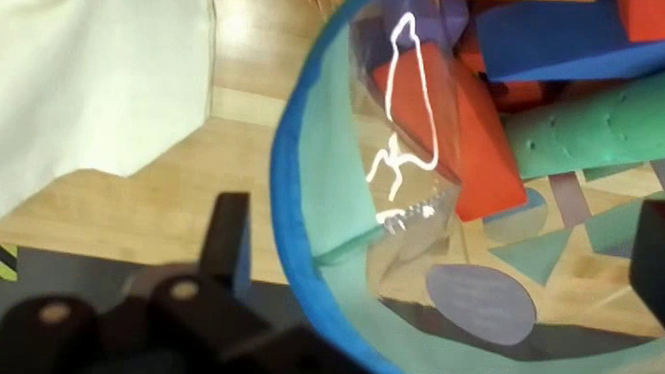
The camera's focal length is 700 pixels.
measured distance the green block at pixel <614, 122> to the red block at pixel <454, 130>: 7.3 centimeters.
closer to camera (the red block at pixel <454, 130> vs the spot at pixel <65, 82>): The red block at pixel <454, 130>.
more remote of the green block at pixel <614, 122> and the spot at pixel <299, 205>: The green block at pixel <614, 122>.
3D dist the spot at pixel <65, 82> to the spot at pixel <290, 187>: 27.7 centimeters.
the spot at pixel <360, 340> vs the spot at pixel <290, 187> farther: The spot at pixel <360, 340>.
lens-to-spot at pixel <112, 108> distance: 48.1 centimeters.
